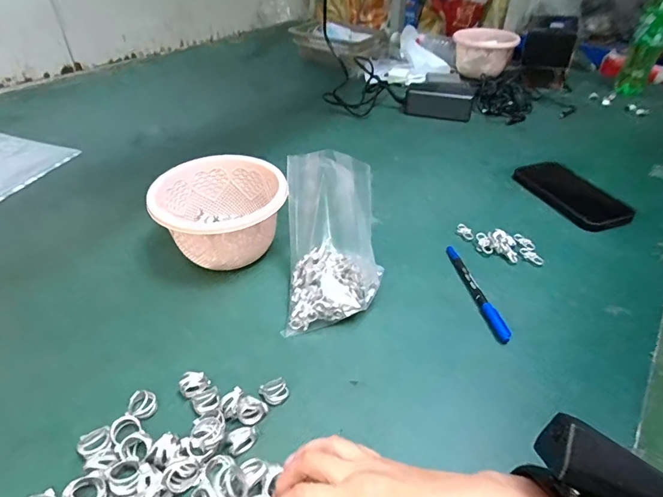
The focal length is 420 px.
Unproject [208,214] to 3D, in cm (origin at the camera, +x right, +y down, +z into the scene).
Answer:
(-15.2, -4.3, 51.8)

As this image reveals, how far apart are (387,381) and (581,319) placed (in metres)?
0.23

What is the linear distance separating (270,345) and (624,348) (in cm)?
35.4

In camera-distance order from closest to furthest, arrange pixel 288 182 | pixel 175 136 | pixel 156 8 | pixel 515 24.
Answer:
pixel 288 182 < pixel 175 136 < pixel 515 24 < pixel 156 8

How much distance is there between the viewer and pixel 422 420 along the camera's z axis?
1.145 ft

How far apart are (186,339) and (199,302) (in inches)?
1.84

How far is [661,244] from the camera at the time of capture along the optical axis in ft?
1.71

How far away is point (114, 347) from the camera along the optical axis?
1.329 ft

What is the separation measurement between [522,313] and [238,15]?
210.8 centimetres

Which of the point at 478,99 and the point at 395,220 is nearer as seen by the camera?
the point at 395,220

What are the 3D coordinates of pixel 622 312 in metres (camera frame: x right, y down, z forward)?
(0.309, 0.068, 0.442)

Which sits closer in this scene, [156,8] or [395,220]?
[395,220]

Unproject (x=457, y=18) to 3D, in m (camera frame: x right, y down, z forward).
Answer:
(0.625, -1.147, 2.074)

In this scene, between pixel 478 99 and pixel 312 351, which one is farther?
pixel 478 99

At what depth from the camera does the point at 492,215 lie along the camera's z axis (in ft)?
1.92

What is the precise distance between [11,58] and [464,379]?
1939 millimetres

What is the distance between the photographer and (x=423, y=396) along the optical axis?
0.37 metres

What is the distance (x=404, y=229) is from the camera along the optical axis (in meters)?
0.54

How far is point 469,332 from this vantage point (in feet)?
1.38

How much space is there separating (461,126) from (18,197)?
73.0 centimetres

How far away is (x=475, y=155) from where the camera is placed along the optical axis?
0.70 m

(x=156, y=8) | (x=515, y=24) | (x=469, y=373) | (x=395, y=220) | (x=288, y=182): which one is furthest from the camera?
(x=156, y=8)

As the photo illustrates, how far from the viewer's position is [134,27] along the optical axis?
1.78 metres
